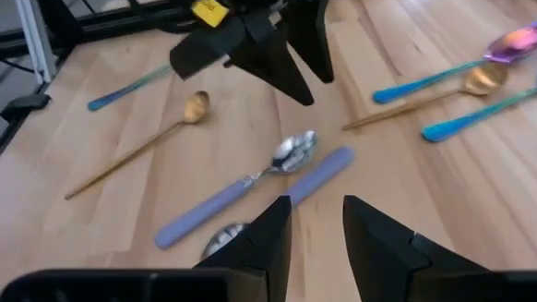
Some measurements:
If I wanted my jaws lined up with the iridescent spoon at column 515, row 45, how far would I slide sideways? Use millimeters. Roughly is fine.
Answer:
224mm to the right
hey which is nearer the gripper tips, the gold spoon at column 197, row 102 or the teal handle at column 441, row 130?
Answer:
the teal handle
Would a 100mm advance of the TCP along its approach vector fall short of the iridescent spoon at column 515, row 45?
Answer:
yes
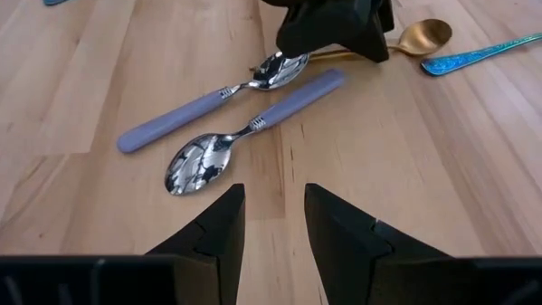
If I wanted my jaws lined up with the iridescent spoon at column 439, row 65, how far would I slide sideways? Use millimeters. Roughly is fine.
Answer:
150mm to the right
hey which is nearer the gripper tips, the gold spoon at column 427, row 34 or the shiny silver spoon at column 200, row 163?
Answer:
the shiny silver spoon
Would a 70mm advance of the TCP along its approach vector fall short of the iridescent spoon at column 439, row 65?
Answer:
yes
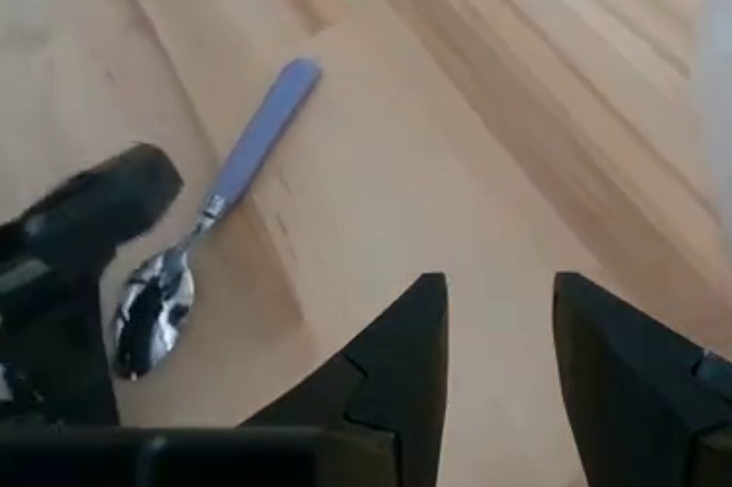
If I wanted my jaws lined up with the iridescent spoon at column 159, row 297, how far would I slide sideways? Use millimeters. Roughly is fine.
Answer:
133mm to the left
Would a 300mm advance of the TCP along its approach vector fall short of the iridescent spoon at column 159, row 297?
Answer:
no
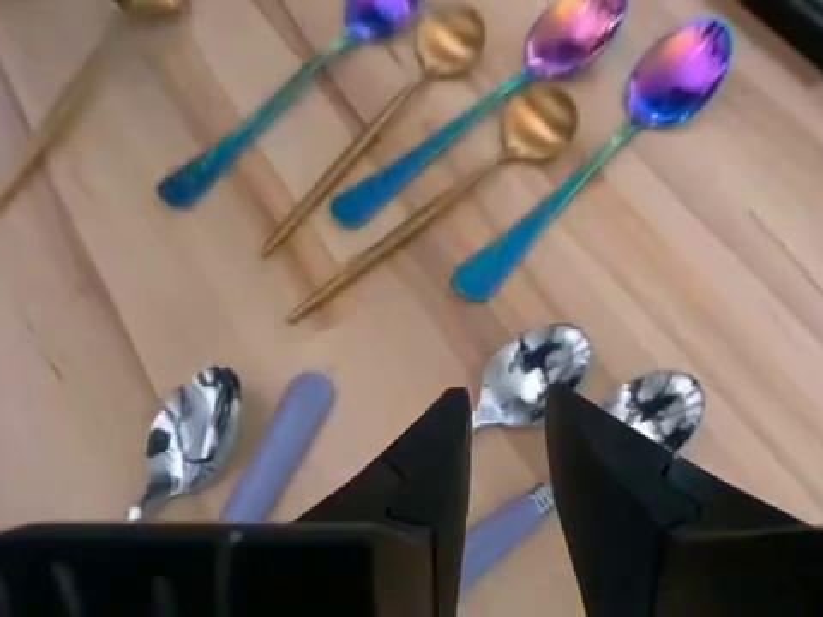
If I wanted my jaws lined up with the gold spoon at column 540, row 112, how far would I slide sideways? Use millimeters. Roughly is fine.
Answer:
28mm to the right
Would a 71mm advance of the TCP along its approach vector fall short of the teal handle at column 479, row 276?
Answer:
yes
